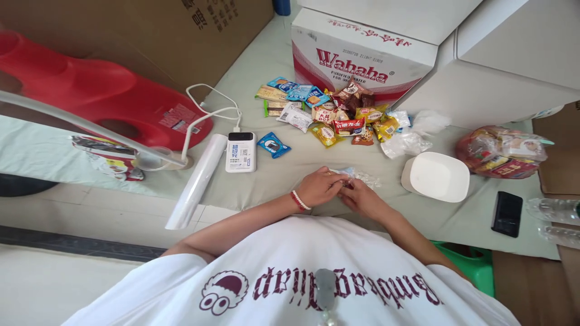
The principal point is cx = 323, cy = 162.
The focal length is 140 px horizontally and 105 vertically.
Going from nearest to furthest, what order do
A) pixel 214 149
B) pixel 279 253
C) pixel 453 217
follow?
1. pixel 279 253
2. pixel 214 149
3. pixel 453 217

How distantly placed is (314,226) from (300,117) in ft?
1.18

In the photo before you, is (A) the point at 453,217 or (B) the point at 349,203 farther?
(A) the point at 453,217

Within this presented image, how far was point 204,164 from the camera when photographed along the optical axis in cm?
36.1

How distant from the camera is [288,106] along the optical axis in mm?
414

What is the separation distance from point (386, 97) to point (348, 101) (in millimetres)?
123

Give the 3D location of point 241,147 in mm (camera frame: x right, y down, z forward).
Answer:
(-218, -54, 381)

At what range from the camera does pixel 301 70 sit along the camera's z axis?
41.7 centimetres

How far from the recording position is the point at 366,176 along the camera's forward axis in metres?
0.41

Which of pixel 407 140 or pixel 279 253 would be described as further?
pixel 407 140

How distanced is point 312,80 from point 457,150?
0.55m

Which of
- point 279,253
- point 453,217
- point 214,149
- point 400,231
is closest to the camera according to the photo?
point 279,253

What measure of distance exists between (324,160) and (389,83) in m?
0.33

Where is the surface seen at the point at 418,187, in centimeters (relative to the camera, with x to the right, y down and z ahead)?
(25.8, 8.8, 39.0)

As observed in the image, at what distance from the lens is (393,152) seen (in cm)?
43.1

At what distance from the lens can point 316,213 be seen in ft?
1.28

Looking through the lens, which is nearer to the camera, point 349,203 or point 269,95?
point 349,203

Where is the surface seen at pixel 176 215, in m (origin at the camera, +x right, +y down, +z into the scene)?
(-0.340, 0.162, 0.332)

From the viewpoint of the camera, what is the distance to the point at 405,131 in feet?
1.59

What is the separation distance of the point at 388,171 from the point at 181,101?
0.57 m

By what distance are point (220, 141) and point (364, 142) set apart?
0.41 metres

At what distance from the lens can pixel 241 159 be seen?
0.37m

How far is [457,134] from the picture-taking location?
20.49 inches
